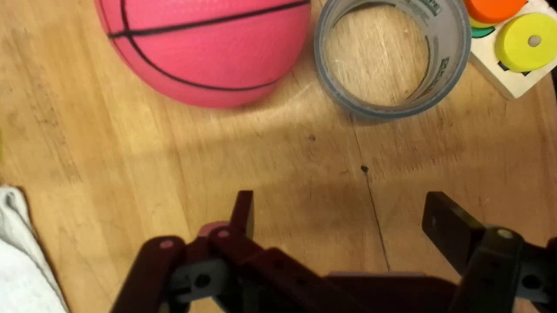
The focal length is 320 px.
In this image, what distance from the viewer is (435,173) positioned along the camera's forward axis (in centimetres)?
24.4

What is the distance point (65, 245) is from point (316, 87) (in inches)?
10.19

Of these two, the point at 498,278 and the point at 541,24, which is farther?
the point at 541,24

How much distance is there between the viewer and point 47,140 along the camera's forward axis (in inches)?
10.76

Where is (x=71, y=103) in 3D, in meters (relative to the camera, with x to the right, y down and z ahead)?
(-0.174, -0.046, 0.267)

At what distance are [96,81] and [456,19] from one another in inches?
10.49

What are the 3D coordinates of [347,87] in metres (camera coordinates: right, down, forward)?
(0.051, -0.054, 0.243)

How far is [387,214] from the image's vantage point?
0.252 m

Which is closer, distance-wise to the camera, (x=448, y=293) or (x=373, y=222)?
(x=448, y=293)

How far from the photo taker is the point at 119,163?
0.269 meters

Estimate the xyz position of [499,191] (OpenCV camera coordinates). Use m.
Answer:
(0.165, 0.025, 0.241)

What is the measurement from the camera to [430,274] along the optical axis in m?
0.254

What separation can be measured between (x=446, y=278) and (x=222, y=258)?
220mm

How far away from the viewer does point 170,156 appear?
26.4 cm

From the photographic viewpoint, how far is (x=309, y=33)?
0.794ft

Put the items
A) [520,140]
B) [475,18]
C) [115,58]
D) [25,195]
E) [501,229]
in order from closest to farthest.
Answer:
[501,229], [475,18], [520,140], [115,58], [25,195]

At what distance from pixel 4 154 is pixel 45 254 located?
3.75 inches

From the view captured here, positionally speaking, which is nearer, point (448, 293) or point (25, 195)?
point (448, 293)

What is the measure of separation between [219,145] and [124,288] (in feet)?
0.583

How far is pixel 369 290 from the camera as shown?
90mm

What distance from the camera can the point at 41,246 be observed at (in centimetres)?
28.6

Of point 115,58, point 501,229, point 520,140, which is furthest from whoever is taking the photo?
point 115,58

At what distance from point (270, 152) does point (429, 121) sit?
123mm
